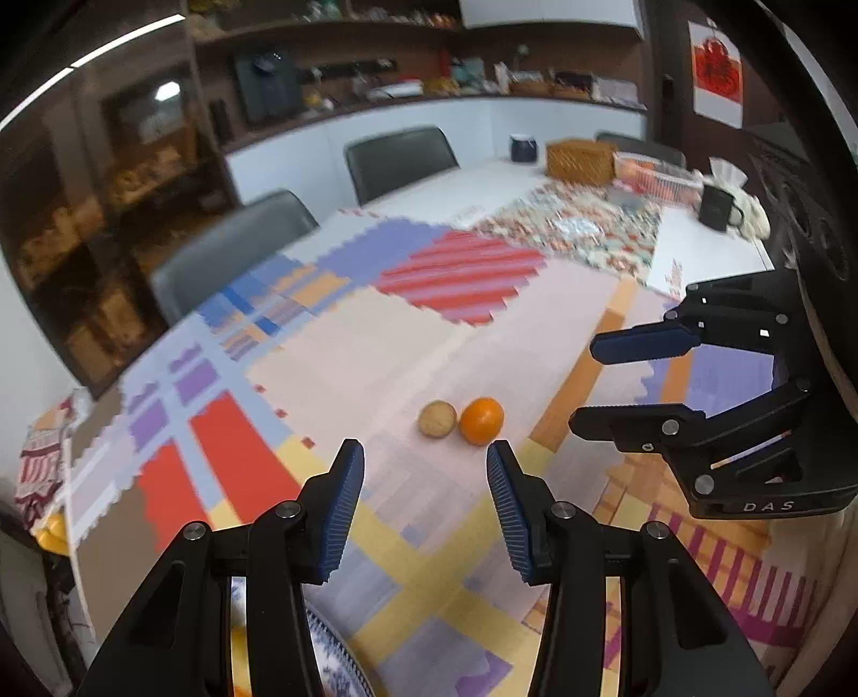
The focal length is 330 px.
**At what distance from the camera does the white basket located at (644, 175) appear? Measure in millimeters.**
558 mm

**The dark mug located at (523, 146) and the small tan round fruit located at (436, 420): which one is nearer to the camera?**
the small tan round fruit

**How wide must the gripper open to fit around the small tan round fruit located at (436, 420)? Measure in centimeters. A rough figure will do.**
3 cm

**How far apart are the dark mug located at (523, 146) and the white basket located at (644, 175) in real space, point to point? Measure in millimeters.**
389 mm

